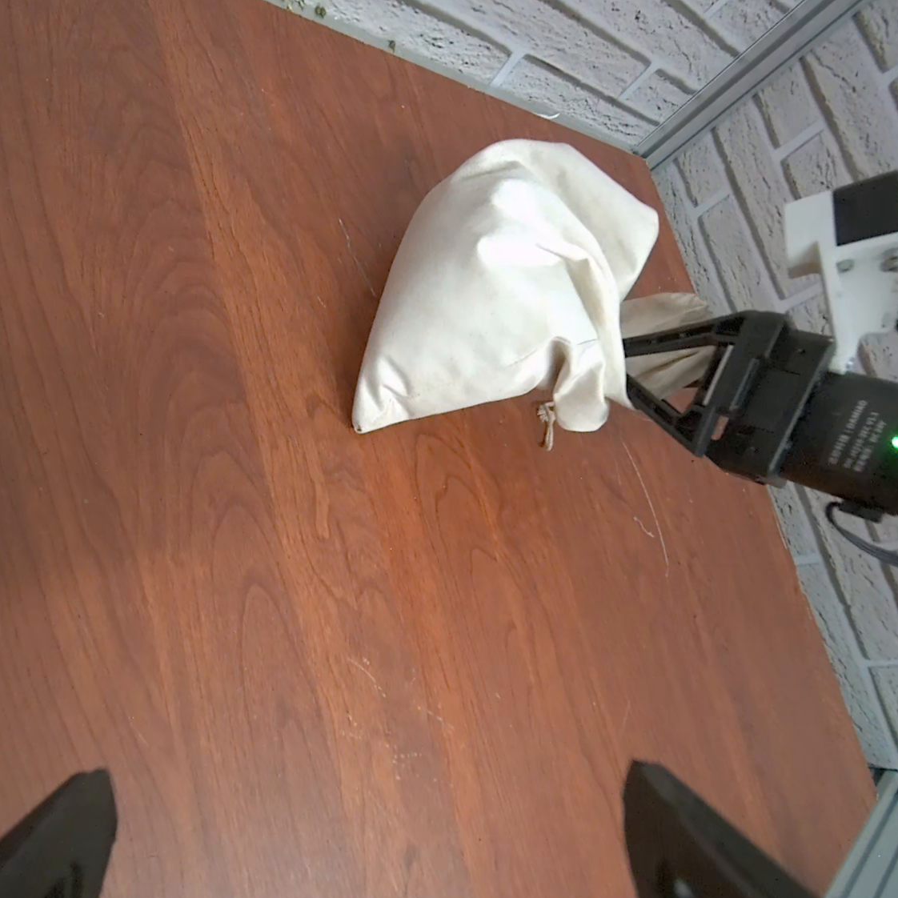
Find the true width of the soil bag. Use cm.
Approximately 12.4 cm
